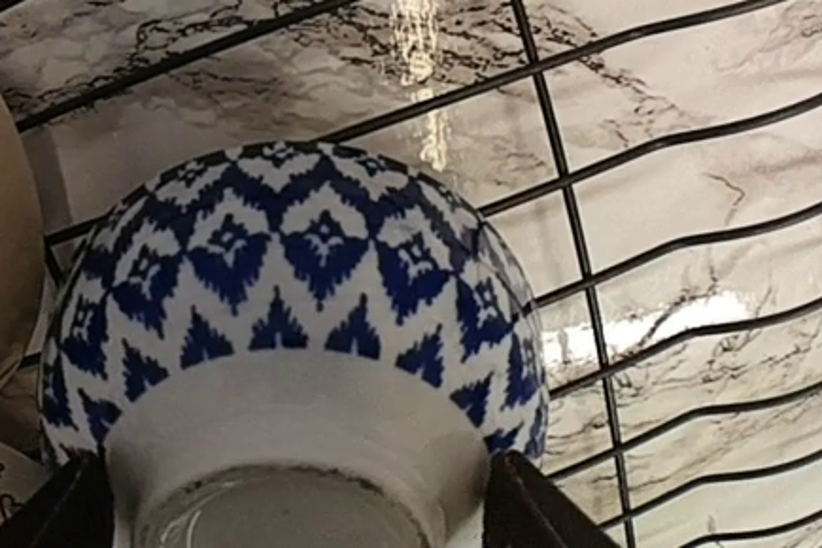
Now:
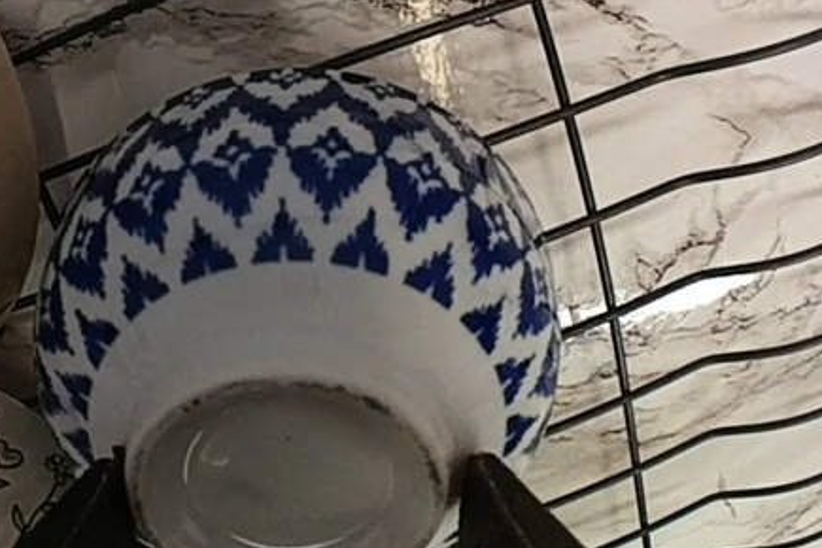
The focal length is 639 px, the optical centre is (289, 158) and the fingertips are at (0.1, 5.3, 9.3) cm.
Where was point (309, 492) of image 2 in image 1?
out of view
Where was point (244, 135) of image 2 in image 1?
[239, 220]
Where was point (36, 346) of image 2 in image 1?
[42, 415]
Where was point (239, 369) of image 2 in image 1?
[238, 454]
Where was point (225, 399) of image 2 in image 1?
[226, 481]
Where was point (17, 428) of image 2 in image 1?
[23, 482]
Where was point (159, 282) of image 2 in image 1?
[159, 367]
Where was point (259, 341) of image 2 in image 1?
[259, 430]
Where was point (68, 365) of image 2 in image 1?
[73, 440]
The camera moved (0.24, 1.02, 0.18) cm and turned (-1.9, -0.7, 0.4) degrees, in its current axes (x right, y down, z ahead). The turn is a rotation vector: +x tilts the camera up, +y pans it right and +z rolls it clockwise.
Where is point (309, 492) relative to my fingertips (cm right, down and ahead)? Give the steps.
In image 1: out of view, so can't triangulate
Depth ≈ 8.6 cm
Right of the camera ≈ 0.3 cm
Down from the camera ≈ 5.0 cm
Offset = (right, down, depth) - fingertips = (0.3, 5.0, 8.6) - (0.1, 5.3, 9.3) = (0.2, -0.3, -0.7) cm
Would the fingertips close on that exact spot? yes
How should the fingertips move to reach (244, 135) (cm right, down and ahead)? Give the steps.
In image 1: (239, 220)
Lens distortion: small
With the camera's turn undone = (239, 220) rotated by (1.9, 0.7, -0.4) degrees = (247, 199)
Disparity in y = 199 - 135 = 64 px
Pixels from centre = 199 - 158 = 41 px
Depth = (focal length · move down - pixels from centre · move ahead) / disparity = (639 · 1.02 - 41 · 0.18) / 64 = (651.78 - 7.38) / 64 = 644.4 / 64 = 10.1 cm
Right of the camera = (x - centre x) · depth / focal length = (244 - 289) · 10.1 / 639 = -0.7 cm
Down from the camera = (y - centre y) · depth / focal length = (135 - 158) · 10.1 / 639 = -0.4 cm
Offset = (right, down, depth) - fingertips = (-0.7, -0.4, 10.1) - (0.1, 5.3, 9.3) = (-0.8, -5.7, 0.8) cm
Would the fingertips close on that exact spot? no
